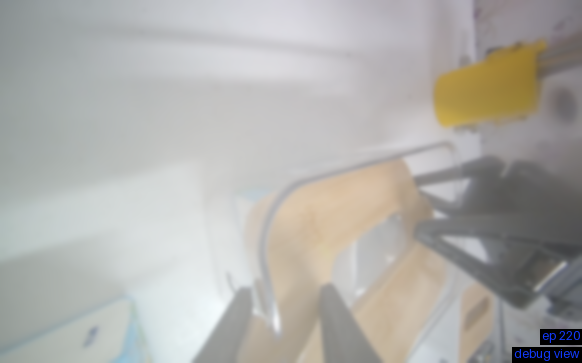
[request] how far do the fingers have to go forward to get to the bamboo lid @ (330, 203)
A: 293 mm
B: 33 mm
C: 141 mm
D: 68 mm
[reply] B: 33 mm
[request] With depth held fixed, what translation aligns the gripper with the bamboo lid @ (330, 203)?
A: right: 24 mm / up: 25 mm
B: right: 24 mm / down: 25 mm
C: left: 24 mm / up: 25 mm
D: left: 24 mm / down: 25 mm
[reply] A: right: 24 mm / up: 25 mm
